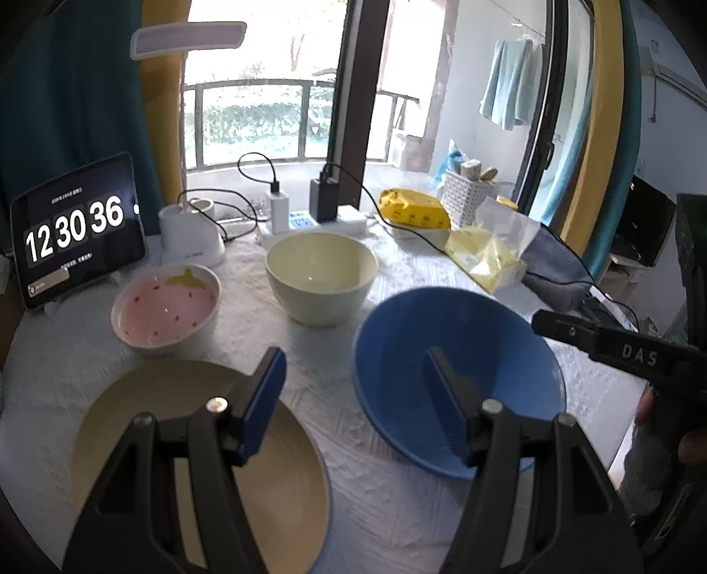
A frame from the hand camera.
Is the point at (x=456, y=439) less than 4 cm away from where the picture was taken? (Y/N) N
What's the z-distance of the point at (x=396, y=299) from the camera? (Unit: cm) around 21.1 cm
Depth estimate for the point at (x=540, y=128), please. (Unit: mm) around 722 mm
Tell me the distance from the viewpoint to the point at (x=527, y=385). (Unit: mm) around 181 mm
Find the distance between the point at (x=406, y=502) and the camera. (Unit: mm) around 151 mm
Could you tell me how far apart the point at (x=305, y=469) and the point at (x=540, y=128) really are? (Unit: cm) around 119.9 cm
